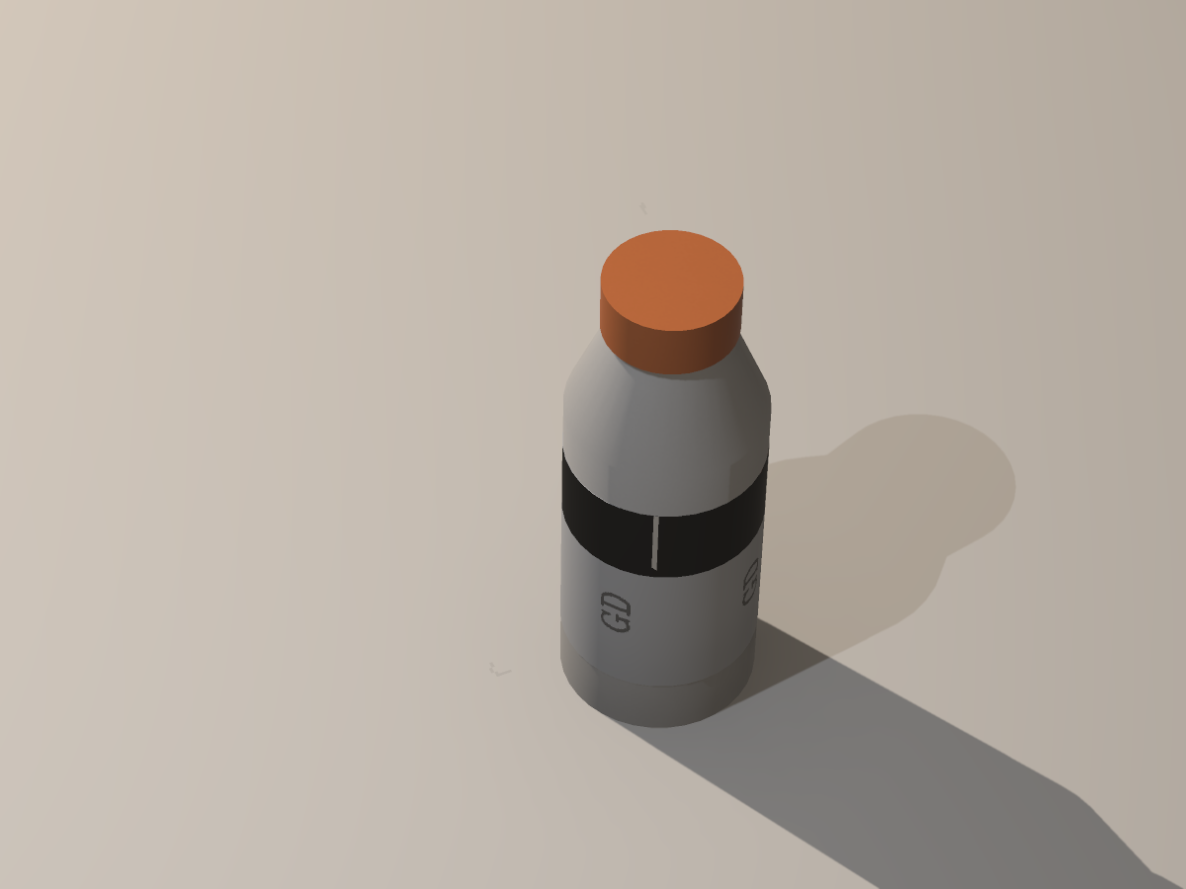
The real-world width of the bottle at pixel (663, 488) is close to 4.4 cm.
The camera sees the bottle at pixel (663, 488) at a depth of 84.2 cm.
